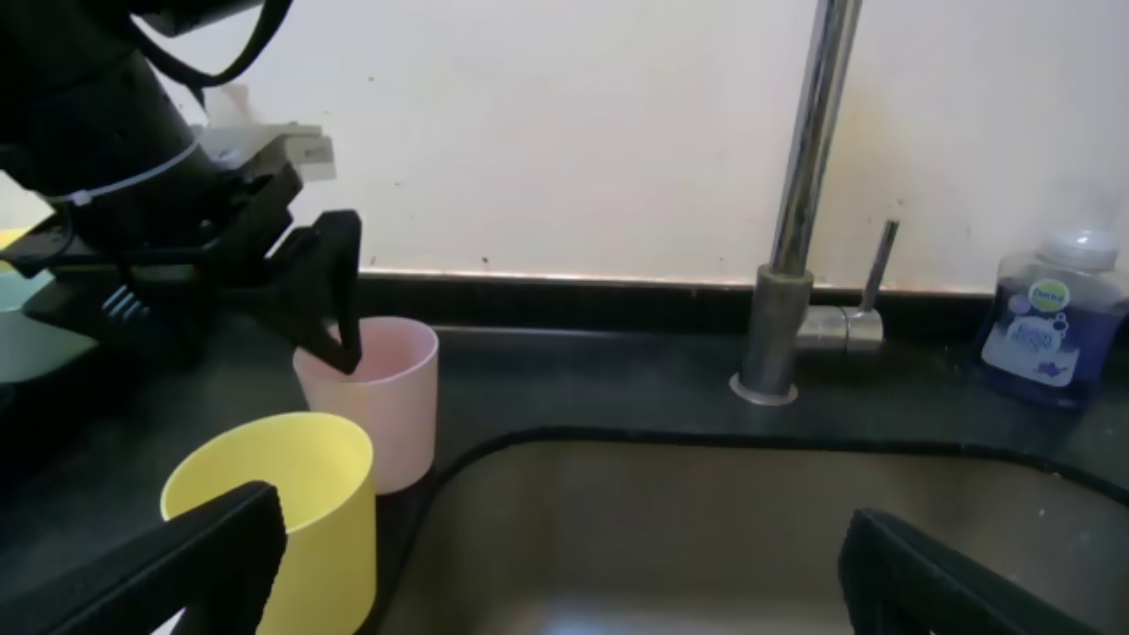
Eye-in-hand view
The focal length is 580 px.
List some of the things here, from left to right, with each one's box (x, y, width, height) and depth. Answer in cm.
1. yellow plastic cup: [161, 413, 215, 222], 26.8 cm
2. stainless steel sink: [381, 441, 748, 194], 41.5 cm
3. metal faucet: [730, 0, 168, 406], 38.9 cm
4. purple soap bottle: [972, 229, 157, 180], 39.6 cm

